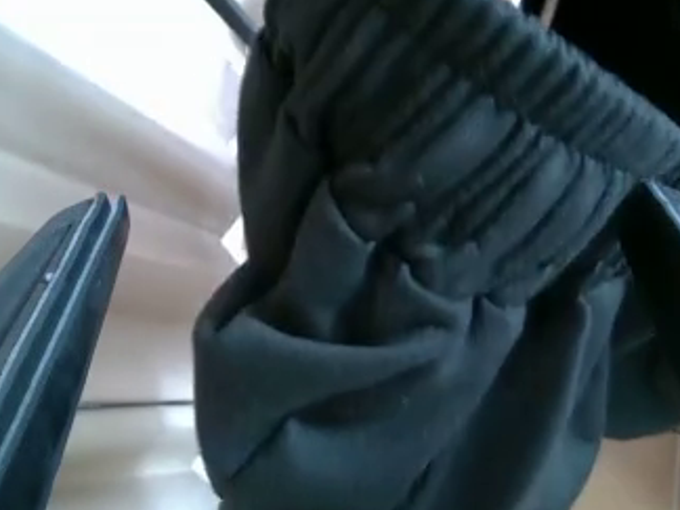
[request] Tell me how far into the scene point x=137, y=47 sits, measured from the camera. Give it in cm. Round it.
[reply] 94 cm
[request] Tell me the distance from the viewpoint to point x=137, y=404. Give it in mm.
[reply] 1047 mm
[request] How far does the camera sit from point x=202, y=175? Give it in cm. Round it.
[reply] 114 cm
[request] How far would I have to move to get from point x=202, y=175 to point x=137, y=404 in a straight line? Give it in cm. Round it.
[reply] 39 cm
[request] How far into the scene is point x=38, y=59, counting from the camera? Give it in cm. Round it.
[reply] 80 cm
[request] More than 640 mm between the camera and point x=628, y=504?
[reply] Yep
